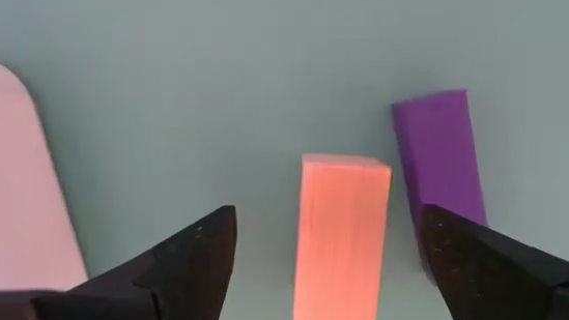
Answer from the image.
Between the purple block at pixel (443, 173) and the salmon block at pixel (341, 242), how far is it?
I'd say 45 mm.
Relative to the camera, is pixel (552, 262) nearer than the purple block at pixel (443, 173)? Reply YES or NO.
YES
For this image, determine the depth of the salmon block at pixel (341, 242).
Approximately 105 mm.
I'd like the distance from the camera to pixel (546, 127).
129 mm.
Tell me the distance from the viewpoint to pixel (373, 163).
The camera is 114 mm from pixel (373, 163).
